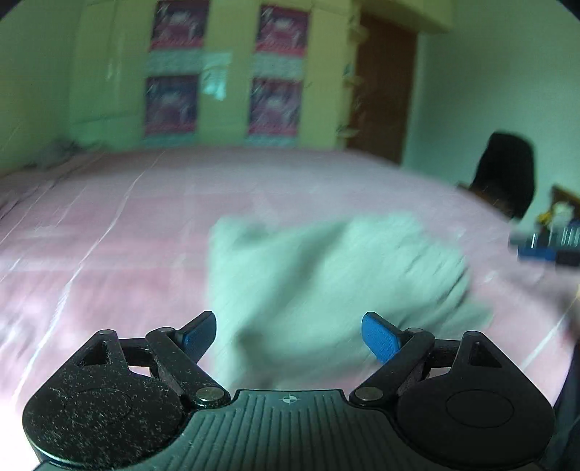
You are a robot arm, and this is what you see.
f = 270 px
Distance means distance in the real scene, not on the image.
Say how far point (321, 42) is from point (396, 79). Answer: 1.54 m
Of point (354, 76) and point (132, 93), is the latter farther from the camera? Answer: no
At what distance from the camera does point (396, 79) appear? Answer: 2.77 m
